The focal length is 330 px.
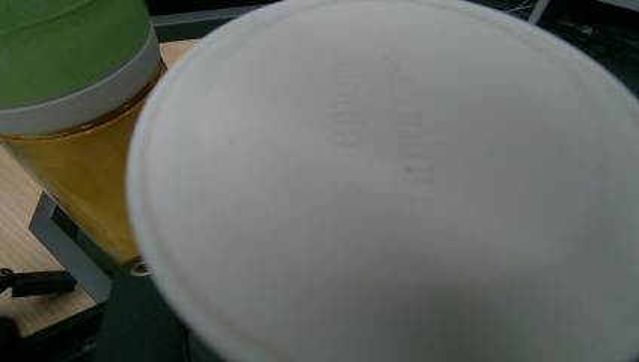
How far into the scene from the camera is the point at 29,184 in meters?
0.355

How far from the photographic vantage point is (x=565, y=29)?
1949 mm

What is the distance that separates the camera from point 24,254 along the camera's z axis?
307 mm

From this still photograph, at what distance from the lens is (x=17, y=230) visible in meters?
0.322
